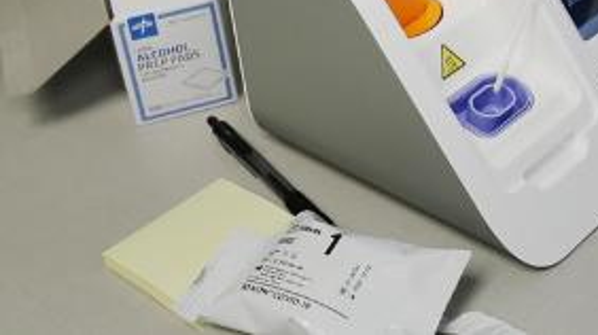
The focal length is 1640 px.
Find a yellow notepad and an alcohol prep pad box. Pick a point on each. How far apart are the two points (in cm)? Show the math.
Yellow notepad: at (189, 238), depth ~ 84.6 cm
Alcohol prep pad box: at (170, 41), depth ~ 90.6 cm
Gap across the image ~ 10.4 cm
Depth gap = 90.6 - 84.6 = 6.0 cm
Straight-line distance = sqrt(gap across the image**2 + depth gap**2) = sqrt(10.4**2 + 6.0**2) = 12.0 cm
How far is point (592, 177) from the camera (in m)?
0.855
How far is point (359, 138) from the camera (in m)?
0.853
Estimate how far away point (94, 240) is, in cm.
85.8
